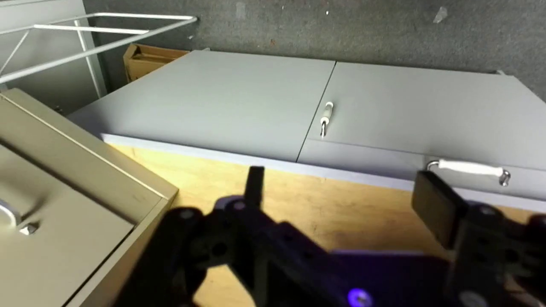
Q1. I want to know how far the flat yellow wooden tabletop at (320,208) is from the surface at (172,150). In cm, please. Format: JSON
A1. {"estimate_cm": 26.5}

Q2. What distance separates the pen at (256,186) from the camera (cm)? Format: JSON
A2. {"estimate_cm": null}

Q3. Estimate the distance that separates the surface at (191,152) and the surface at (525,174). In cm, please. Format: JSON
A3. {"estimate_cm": 53.6}

